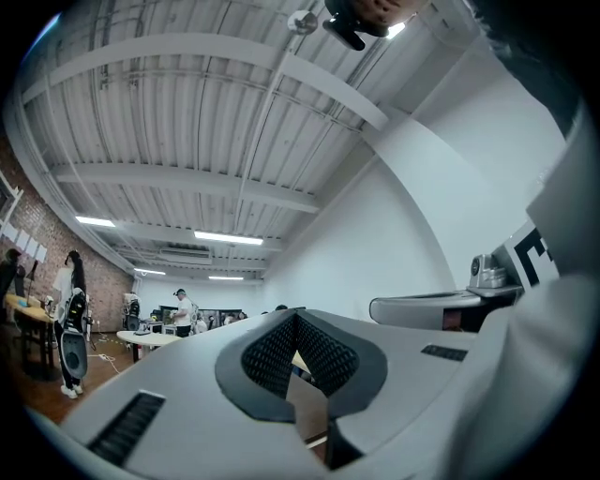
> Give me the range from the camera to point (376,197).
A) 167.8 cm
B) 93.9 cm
A)
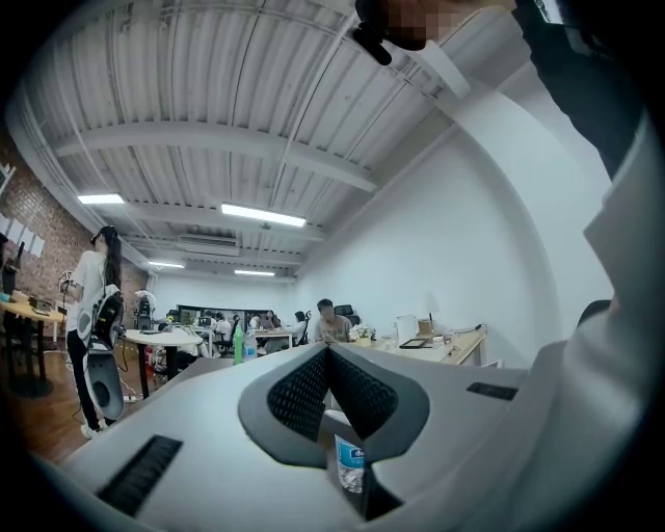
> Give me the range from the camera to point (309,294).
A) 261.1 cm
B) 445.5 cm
B)
